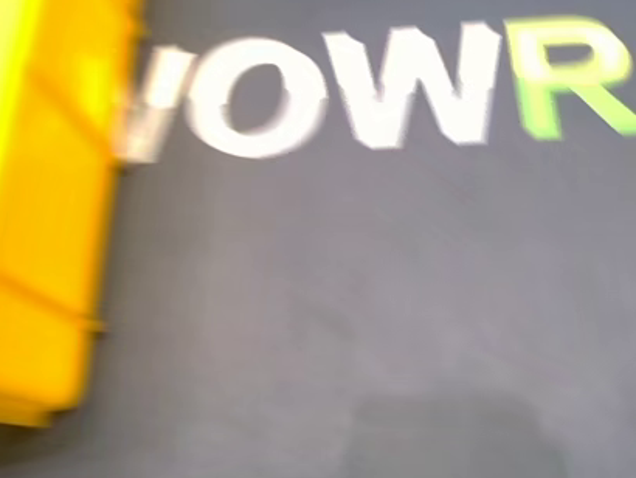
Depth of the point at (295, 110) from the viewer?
about 19.0 centimetres
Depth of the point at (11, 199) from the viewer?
about 14.0 centimetres
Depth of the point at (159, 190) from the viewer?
about 18.8 centimetres
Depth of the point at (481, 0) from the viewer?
about 19.3 centimetres
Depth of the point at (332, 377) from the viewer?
about 15.3 centimetres
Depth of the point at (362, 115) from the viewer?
about 18.4 centimetres
